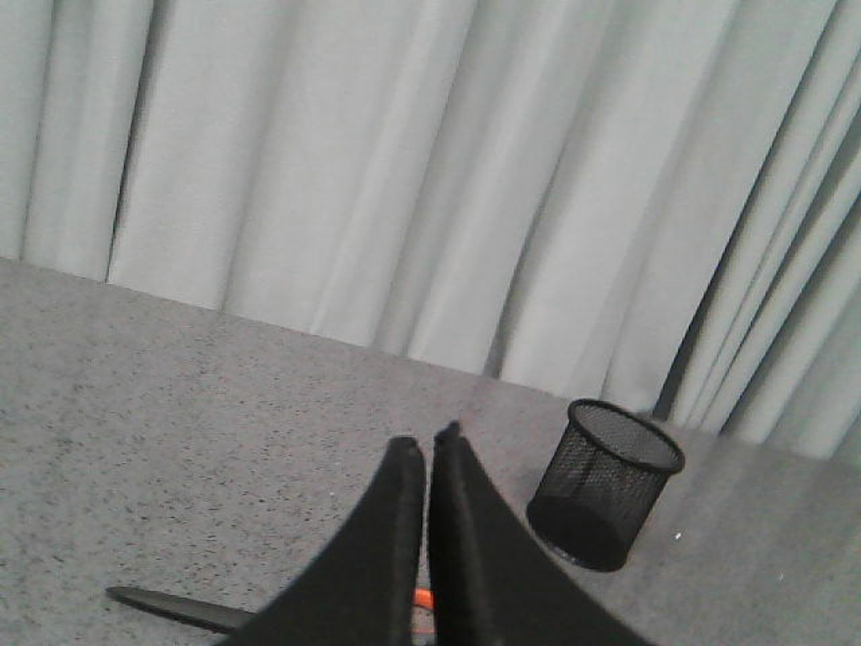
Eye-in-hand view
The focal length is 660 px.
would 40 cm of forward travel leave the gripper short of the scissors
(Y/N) N.
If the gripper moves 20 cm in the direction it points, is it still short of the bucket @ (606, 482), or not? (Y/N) Y.
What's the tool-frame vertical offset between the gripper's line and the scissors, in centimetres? Down by 18.8 cm.
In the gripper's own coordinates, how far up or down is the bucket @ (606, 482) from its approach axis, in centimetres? Down by 21.5 cm.
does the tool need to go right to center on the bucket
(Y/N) Y.
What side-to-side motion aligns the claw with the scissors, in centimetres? Left by 12.2 cm.
